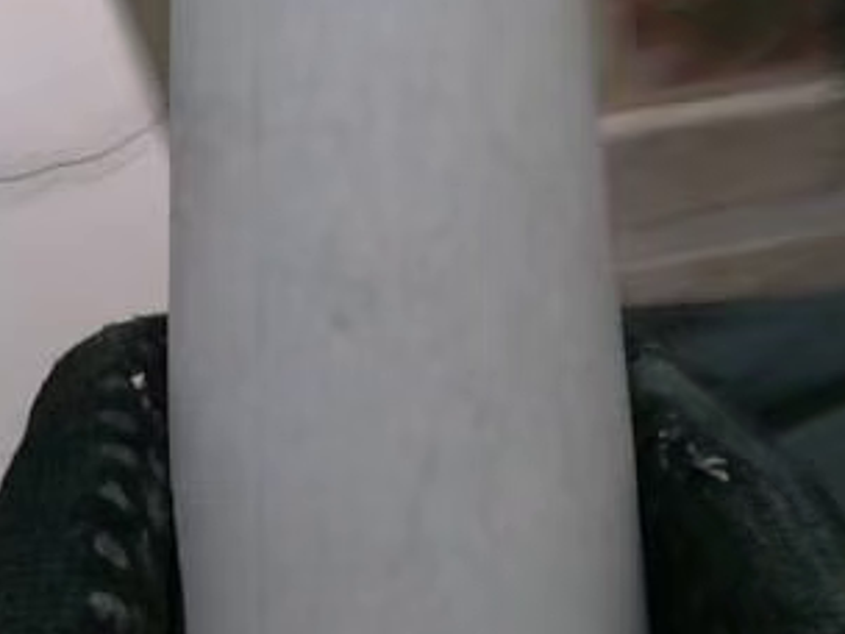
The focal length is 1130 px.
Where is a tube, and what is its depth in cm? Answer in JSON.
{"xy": [390, 354], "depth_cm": 6.8}
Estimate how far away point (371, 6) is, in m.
0.071
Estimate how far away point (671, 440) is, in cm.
7.4
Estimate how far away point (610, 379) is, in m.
0.073
